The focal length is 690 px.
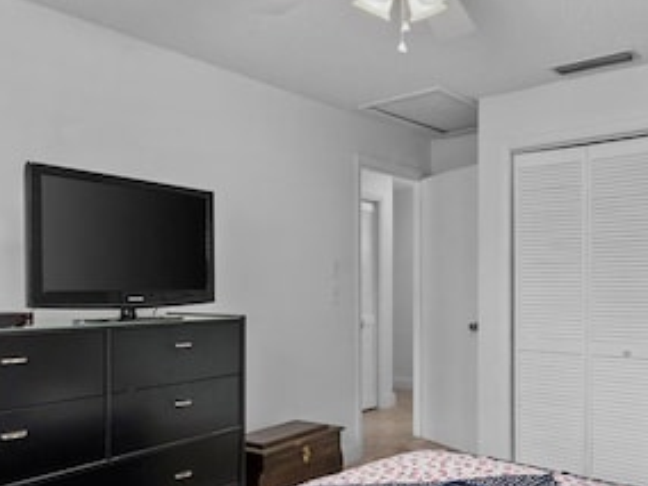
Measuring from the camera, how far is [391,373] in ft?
23.5

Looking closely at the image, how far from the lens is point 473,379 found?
15.9 ft

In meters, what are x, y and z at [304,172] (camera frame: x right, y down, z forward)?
(-0.10, -0.43, 4.38)

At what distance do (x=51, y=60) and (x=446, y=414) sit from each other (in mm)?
3446

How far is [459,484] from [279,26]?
231 centimetres

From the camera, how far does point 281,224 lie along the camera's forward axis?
421 cm

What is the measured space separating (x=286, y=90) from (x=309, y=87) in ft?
0.47

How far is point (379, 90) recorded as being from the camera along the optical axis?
4.25 metres

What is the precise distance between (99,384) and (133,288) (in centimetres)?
47

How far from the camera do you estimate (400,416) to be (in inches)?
243

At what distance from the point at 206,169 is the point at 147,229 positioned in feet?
2.94

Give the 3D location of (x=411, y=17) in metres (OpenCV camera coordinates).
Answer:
(0.30, -0.74, 2.34)

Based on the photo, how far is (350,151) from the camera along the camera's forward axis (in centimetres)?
474

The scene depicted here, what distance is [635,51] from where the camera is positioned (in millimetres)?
3406

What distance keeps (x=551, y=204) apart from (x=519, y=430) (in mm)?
1398

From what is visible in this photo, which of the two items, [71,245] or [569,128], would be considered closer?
[71,245]

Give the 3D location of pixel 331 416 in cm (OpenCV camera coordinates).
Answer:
(7, 114, 446)

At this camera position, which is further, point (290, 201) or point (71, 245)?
point (290, 201)

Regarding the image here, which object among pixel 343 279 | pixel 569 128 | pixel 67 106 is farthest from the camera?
pixel 343 279

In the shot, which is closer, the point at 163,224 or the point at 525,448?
the point at 163,224

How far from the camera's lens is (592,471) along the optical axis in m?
3.70

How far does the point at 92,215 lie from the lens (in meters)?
2.82

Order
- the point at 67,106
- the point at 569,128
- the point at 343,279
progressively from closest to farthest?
the point at 67,106 → the point at 569,128 → the point at 343,279
